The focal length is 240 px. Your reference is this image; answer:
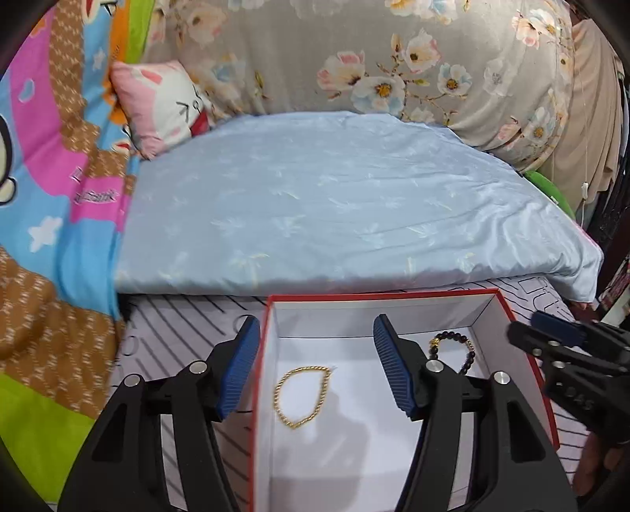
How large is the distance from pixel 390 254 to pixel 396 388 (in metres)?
0.210

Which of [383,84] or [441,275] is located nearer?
[441,275]

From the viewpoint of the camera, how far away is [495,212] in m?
0.388

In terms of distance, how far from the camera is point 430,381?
68 mm

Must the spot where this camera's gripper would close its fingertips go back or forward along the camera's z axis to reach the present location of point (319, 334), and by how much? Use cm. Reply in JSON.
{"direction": "forward", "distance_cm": 9.4}

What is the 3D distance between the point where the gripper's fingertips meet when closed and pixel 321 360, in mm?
102

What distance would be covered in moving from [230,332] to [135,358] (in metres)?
0.115

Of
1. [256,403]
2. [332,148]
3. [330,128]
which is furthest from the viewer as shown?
[330,128]

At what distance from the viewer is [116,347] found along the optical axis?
8.00 inches

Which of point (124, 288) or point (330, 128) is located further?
point (330, 128)

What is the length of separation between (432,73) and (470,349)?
3.260ft

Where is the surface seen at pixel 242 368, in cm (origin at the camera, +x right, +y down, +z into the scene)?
(-2.9, 4.6, 8.8)

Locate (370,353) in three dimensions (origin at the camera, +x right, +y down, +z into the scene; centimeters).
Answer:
(5.3, 9.4, 21.6)

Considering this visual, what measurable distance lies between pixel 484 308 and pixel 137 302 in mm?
409

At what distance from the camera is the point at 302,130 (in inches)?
27.50

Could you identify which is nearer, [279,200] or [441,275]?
[441,275]

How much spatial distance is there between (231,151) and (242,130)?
218 millimetres

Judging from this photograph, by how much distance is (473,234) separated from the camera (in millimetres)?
315

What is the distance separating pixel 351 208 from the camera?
0.346m

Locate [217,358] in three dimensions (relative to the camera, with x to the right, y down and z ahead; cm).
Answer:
(-3.8, 3.9, 8.2)

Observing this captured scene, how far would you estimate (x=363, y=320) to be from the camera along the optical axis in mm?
211

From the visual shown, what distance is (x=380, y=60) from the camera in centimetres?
66.0

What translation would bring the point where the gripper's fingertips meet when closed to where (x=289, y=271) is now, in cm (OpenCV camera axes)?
(-2.6, -1.9, 11.7)

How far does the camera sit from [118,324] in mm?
217

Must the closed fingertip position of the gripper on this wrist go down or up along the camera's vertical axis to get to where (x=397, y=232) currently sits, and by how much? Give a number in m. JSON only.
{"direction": "up", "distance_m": 0.066}

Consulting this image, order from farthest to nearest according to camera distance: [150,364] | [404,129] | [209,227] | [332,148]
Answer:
[404,129] → [332,148] → [209,227] → [150,364]

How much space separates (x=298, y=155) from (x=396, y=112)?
0.627 metres
